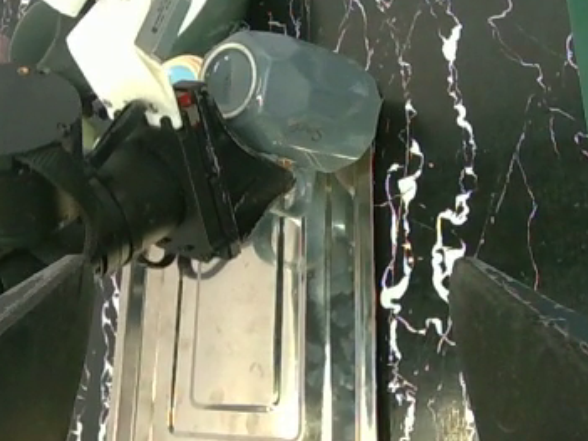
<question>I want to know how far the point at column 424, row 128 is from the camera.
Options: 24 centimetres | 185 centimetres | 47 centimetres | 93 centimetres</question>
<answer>47 centimetres</answer>
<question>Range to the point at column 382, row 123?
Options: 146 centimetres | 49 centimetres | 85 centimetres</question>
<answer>49 centimetres</answer>
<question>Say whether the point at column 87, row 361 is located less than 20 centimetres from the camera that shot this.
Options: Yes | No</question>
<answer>No</answer>
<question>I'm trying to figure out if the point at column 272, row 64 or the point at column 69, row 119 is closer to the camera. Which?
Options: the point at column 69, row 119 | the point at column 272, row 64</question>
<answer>the point at column 69, row 119</answer>
